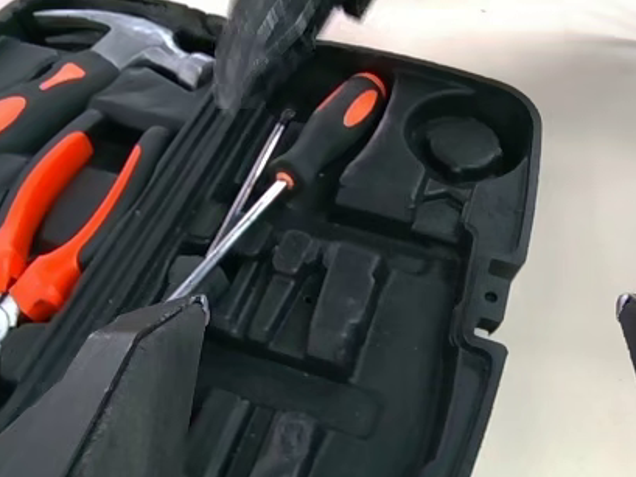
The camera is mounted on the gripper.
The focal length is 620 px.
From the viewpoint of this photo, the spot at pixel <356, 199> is 26.2 centimetres away.
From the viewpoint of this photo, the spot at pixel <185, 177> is 26.3 centimetres away.
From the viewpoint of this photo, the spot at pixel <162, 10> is 33.5 centimetres away.
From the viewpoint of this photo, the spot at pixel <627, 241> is 26.8 centimetres away.
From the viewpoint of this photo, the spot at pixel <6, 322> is 22.9 centimetres away.
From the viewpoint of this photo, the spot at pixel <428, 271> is 24.7 centimetres away.
